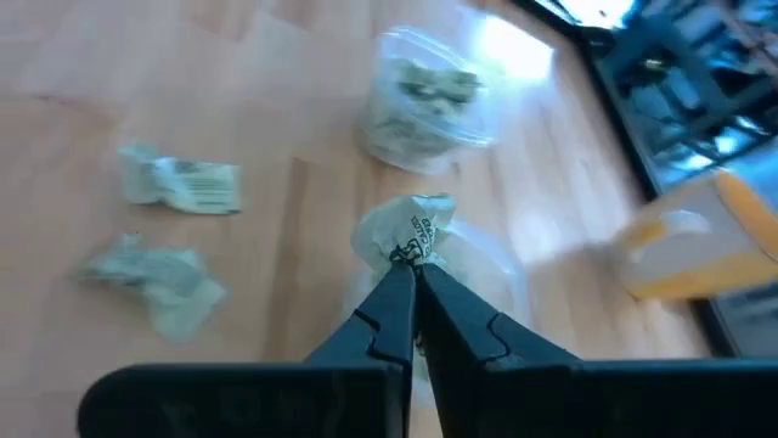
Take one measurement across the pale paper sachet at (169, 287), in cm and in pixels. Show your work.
Actual size ≈ 4.9 cm
Opposite edges: (116, 245), (207, 316)
Size in pixels = √((207 - 116)² + (316 - 245)²) = 115 px
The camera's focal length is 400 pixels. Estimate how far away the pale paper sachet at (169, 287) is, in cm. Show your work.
Distance from the camera = focal length · actual size / size in pixels = 400 · 4.9 / 115 = 17.0 cm
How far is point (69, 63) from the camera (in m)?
0.198
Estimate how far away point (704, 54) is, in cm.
288.3
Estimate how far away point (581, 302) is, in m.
0.310
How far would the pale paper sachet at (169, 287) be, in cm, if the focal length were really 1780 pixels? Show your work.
Distance from the camera = focal length · actual size / size in pixels = 1780 · 4.9 / 115 = 75.8 cm
